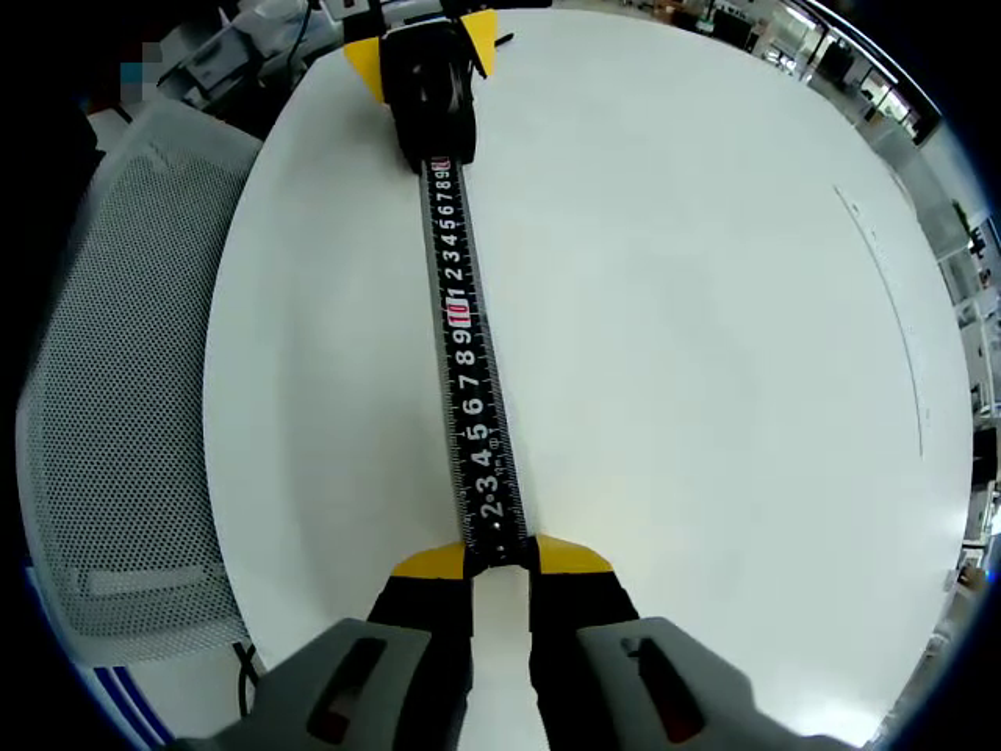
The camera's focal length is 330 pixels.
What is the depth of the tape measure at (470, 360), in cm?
12.7
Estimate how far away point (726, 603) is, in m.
0.114
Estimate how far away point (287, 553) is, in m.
0.127
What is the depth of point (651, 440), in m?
0.132
